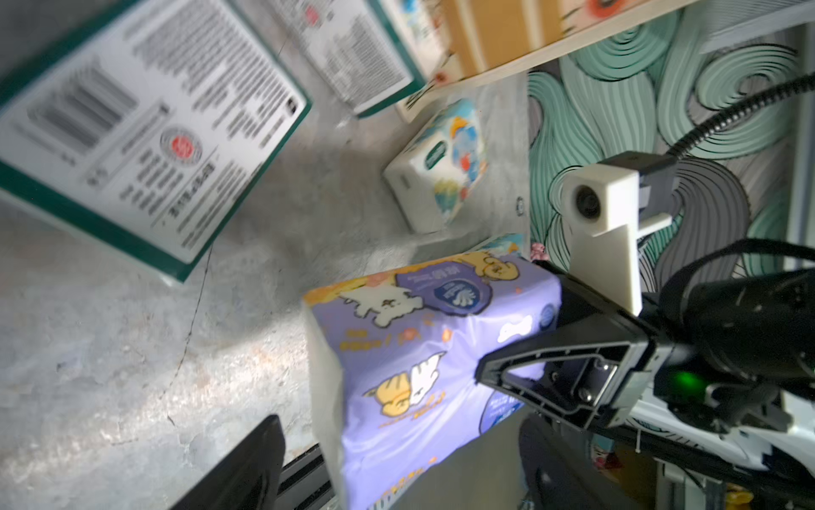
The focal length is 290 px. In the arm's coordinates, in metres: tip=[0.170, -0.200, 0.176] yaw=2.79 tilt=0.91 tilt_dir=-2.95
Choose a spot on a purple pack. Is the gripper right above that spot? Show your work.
Purple pack: at (410, 353)
Going straight down, the gripper lands at: (364, 400)
Error right in the picture ≈ 0.020 m
Error up in the picture ≈ 0.013 m
Picture right, in the arm's axes = (cos(yaw), sin(yaw)) = (cos(2.79), sin(2.79)) = (-0.939, 0.344)
Picture up, in the arm's axes = (-sin(yaw), cos(yaw)) = (-0.344, -0.939)
Move = error right · picture right + error up · picture up = 0.020 · (-0.939, 0.344) + 0.013 · (-0.344, -0.939) = (-0.023, -0.005) m
New position = tip + move = (0.170, -0.200) + (-0.023, -0.005) = (0.147, -0.205) m
Length of the move = √((-0.023)² + (-0.005)²) = 0.024 m
Lined up (within 0.02 m)? 0.024 ≥ 0.02, so no
